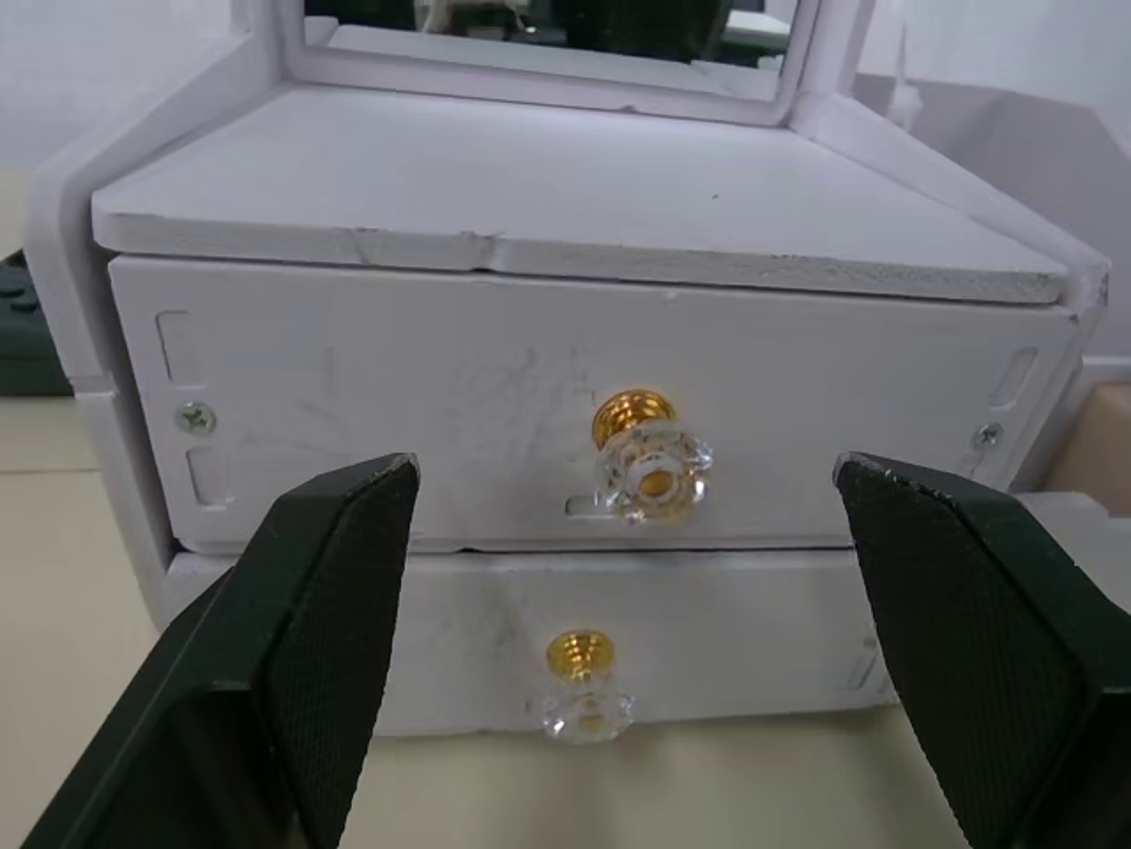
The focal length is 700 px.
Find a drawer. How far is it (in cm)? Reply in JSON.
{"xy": [324, 370], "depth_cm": 10.5}
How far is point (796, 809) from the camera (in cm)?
16.6
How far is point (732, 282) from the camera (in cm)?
10.9
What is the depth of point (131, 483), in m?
0.114
